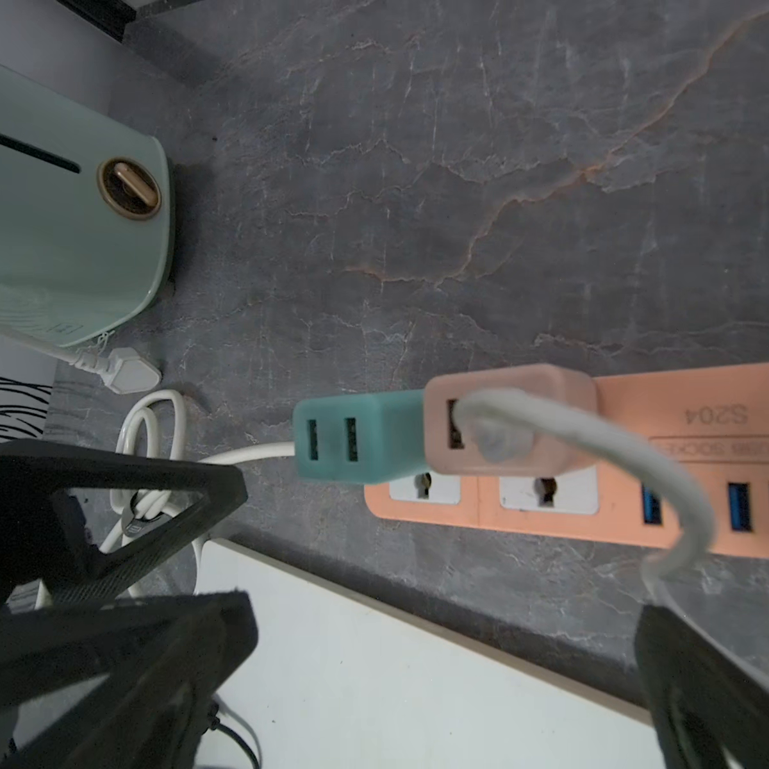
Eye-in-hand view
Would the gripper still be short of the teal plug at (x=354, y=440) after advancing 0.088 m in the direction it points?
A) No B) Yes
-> A)
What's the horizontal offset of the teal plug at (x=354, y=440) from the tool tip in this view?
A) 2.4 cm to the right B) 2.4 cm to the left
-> B)
